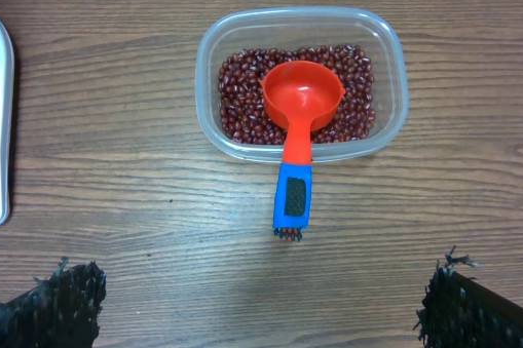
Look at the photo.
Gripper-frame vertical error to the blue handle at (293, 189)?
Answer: 3.5 centimetres down.
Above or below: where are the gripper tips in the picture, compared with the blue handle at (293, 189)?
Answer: Below.
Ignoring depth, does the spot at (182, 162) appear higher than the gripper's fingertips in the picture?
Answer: Yep.
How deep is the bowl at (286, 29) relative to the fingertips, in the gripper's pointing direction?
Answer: 21.9 centimetres.
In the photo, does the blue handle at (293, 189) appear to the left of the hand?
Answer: Nope.
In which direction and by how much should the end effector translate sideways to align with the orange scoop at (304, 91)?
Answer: 3.0 centimetres right.
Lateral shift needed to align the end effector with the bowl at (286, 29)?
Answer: 1.3 centimetres right.
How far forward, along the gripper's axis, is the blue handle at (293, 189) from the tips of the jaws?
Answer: 11.7 centimetres.
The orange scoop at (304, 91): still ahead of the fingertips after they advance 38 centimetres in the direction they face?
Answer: Nope.
